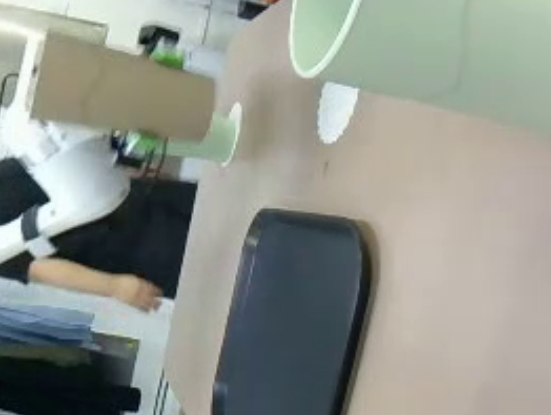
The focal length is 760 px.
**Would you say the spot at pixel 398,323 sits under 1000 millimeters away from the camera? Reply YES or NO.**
YES

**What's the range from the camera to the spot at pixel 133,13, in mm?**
4473 millimeters

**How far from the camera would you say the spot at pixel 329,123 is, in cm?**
73.9 centimeters

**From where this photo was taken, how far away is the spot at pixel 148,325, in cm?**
434.5 centimeters

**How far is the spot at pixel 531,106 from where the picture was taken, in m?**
0.317 meters

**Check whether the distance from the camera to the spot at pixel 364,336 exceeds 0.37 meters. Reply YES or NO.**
YES

